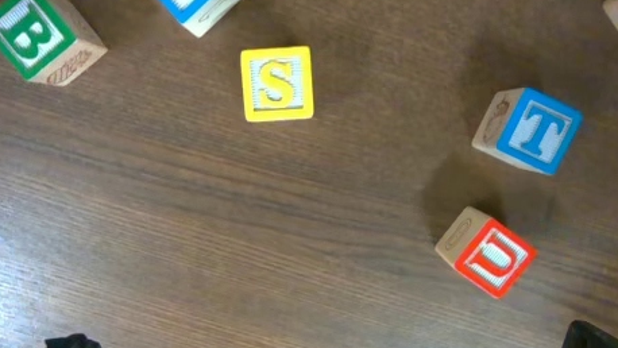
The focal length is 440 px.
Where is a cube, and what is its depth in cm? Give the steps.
Position in the image: (528, 127)
Opposite edges: (488, 110), (566, 149)
Size in the image = sqrt((566 - 488)^2 + (149 - 110)^2) = 87 px
Actual size ≈ 3.9 cm
Depth = focal length * actual size / size in the image = 440 * 3.9 / 87 = 19.7 cm
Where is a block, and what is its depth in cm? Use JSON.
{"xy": [39, 31], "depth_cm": 18.5}
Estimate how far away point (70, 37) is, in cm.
18.6
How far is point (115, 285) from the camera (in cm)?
23.8
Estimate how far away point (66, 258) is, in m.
0.235
